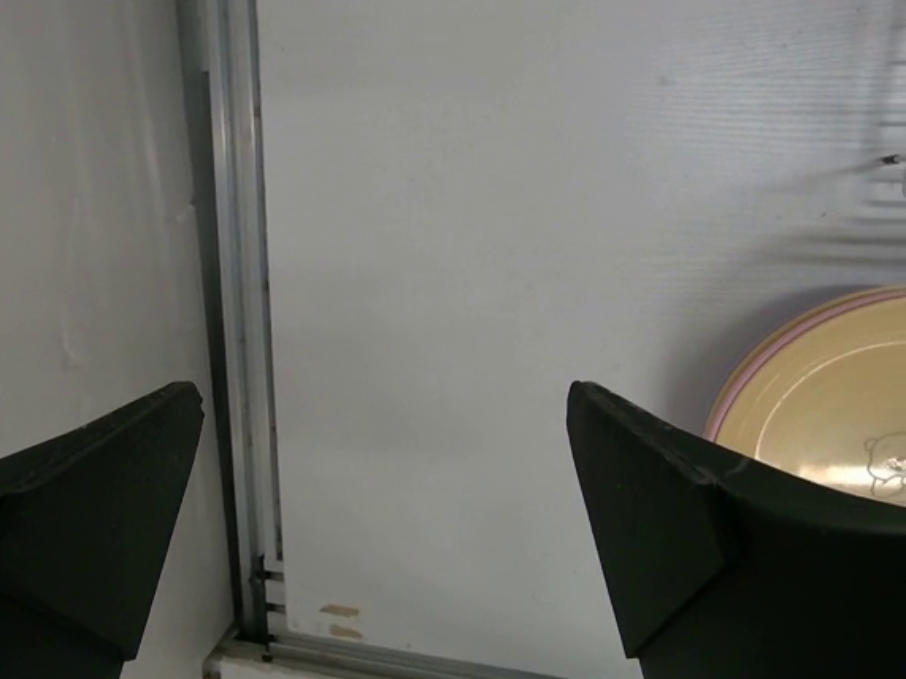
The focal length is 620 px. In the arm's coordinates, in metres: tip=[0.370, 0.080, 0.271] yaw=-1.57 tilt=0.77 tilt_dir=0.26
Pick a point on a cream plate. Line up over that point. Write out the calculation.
Cream plate: at (819, 414)
Spot straight below the gripper: (494, 293)
Error right in the image ~ 0.186 m
Error up in the image ~ -0.065 m
Image right, in the arm's axes = (cos(yaw), sin(yaw)) = (cos(-1.57), sin(-1.57)) = (0.001, -1.000)
Image up, in the arm's axes = (-sin(yaw), cos(yaw)) = (1.000, 0.001)
Move = error right * image right + error up * image up = 0.186 * (0.001, -1.000) + (-0.065) * (1.000, 0.001) = (-0.065, -0.186) m
New position = tip + move = (0.370, 0.080) + (-0.065, -0.186) = (0.305, -0.106) m
Length of the move = sqrt((-0.065)**2 + (-0.186)**2) = 0.197 m
Lined up before moving (within 0.02 m)? 0.197 >= 0.02, so no
